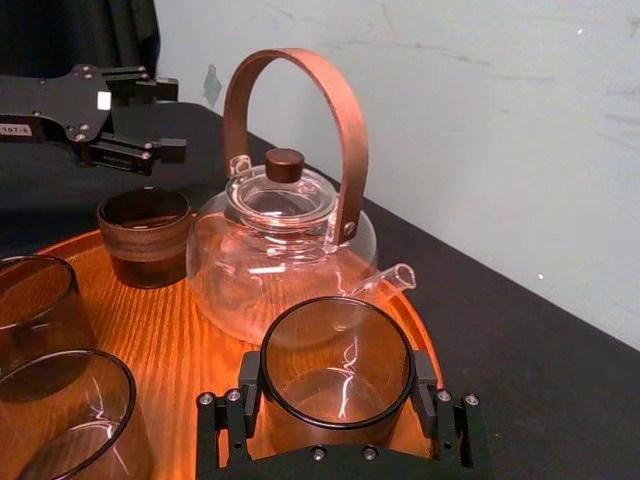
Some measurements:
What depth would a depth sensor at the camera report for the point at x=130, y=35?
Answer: About 817 mm.
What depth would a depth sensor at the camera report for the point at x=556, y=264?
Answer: About 352 mm.
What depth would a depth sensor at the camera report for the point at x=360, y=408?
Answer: About 191 mm.
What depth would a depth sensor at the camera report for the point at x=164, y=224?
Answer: About 297 mm.
